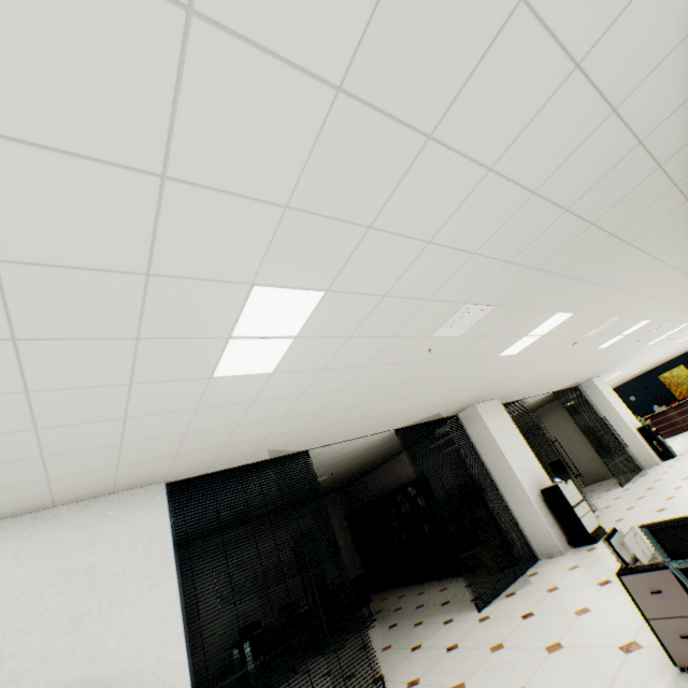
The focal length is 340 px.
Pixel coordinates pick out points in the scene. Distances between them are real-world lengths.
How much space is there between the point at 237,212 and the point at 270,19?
66cm

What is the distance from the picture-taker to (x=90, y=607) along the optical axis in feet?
10.6

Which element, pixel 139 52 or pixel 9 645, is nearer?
pixel 139 52

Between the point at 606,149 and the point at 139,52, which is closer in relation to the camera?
the point at 139,52

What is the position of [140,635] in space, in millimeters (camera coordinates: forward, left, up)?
(3271, 1937, -2776)

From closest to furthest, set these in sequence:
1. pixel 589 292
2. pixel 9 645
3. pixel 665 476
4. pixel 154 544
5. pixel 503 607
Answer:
1. pixel 9 645
2. pixel 154 544
3. pixel 589 292
4. pixel 503 607
5. pixel 665 476

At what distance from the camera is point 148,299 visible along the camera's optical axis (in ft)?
5.60

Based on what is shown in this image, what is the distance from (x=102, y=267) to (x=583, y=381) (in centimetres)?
1360

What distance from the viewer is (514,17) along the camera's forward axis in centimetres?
125

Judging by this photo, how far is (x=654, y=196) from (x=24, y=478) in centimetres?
553

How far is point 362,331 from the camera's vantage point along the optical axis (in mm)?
2822

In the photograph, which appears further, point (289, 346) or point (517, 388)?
point (517, 388)

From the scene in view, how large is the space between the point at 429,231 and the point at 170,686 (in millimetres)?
4523

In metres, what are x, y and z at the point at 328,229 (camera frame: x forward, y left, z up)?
(1.76, 0.08, 0.59)

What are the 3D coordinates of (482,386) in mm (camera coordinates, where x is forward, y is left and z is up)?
(6305, -2532, -778)

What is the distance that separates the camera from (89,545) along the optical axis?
11.4ft

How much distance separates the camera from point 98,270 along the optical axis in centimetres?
147

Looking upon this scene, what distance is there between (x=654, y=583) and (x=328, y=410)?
10.3ft

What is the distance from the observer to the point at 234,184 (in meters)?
1.38

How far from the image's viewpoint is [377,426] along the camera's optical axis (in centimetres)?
586

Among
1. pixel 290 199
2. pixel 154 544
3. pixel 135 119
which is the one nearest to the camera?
pixel 135 119

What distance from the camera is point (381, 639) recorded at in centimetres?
596

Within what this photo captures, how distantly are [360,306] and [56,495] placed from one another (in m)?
3.42
